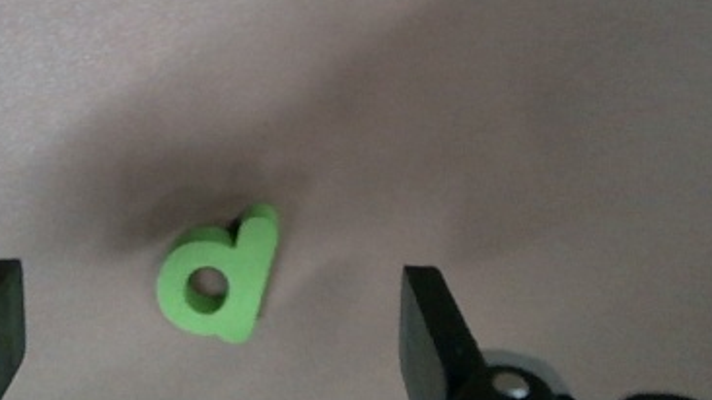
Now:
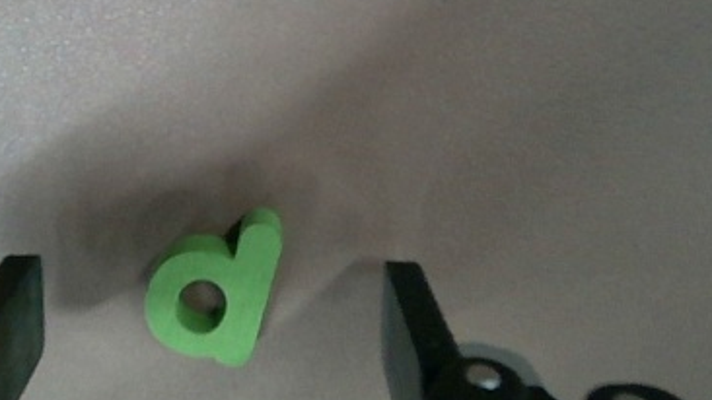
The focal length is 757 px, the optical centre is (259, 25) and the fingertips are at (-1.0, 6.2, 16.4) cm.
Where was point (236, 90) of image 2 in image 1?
[237, 97]
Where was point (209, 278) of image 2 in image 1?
[213, 265]
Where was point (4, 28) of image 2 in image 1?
[32, 42]
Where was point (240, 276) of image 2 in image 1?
[241, 263]
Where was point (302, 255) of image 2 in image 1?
[297, 244]
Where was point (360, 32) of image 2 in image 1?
[347, 46]
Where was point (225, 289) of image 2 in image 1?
[228, 274]
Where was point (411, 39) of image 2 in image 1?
[392, 53]
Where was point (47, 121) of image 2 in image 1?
[70, 126]
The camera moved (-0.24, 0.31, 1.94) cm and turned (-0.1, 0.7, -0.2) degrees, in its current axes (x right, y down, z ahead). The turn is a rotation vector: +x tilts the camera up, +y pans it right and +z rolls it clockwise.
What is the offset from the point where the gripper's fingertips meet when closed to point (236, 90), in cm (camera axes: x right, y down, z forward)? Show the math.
In image 1: (237, 97)
Lens distortion: small
Corrected for the turn = (237, 97) rotated by (0.1, -0.7, 0.2) degrees = (227, 96)
Parallax in x = 227 - 236 = -9 px, too small to triangulate
Depth by eye ≈ 15.2 cm
Right of the camera = (x - centre x) · depth / focal length = (236 - 259) · 15.2 / 757 = -0.5 cm
Down from the camera = (y - centre y) · depth / focal length = (90 - 25) · 15.2 / 757 = 1.3 cm
From the fingertips = (right, down, depth) - fingertips = (-0.5, 1.3, 15.2) - (-1.0, 6.2, 16.4) = (0.5, -4.9, -1.2) cm
If I closed now, would that point be between the fingertips? no
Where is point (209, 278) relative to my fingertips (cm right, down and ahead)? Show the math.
In image 1: (213, 265)
Lens distortion: small, but the point shifts too little to triangulate reliably
Depth by eye ≈ 15.2 cm
Right of the camera = (x - centre x) · depth / focal length = (209 - 259) · 15.2 / 757 = -1.0 cm
Down from the camera = (y - centre y) · depth / focal length = (278 - 25) · 15.2 / 757 = 5.1 cm
From the fingertips = (right, down, depth) - fingertips = (-1.0, 5.1, 15.2) - (-1.0, 6.2, 16.4) = (0.0, -1.1, -1.2) cm
If I closed now, would that point be between the fingertips? maybe
